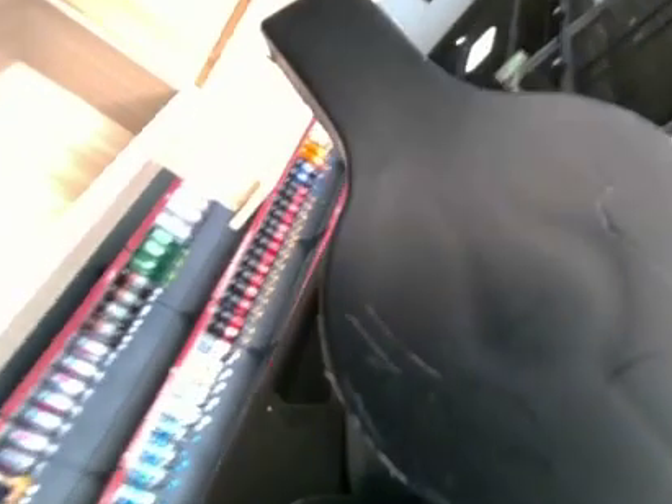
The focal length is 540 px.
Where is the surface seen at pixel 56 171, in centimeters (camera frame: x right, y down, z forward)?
(-43.1, -12.5, 88.1)

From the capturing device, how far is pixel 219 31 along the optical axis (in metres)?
0.831

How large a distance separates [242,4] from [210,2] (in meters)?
0.049

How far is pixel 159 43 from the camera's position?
86.8 cm

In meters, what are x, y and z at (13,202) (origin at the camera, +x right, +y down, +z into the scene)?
(-0.461, -0.071, 0.822)

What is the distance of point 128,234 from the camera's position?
905 mm

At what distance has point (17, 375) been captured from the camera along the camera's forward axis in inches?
27.83

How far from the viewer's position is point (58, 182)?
87.4 centimetres

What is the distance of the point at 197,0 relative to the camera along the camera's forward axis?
31.67 inches

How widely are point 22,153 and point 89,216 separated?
0.900 feet

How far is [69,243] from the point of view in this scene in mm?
652

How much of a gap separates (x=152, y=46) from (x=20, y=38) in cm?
21.5

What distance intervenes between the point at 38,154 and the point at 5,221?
0.132 m

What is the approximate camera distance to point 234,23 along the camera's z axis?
818 mm

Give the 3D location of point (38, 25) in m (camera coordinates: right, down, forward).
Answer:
(-0.455, -0.349, 0.882)

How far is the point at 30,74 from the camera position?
3.076 ft
